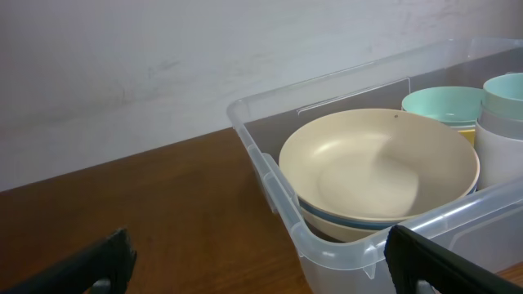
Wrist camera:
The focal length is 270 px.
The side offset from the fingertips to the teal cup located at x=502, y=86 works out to 24.3 cm right.
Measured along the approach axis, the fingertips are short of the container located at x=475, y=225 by 4.4 cm.
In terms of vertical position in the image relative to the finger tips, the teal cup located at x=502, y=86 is further up.
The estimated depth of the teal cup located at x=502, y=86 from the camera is 26.6 cm.
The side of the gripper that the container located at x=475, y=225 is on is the right.
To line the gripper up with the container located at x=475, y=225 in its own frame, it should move 12.2 cm right and 3.4 cm down.
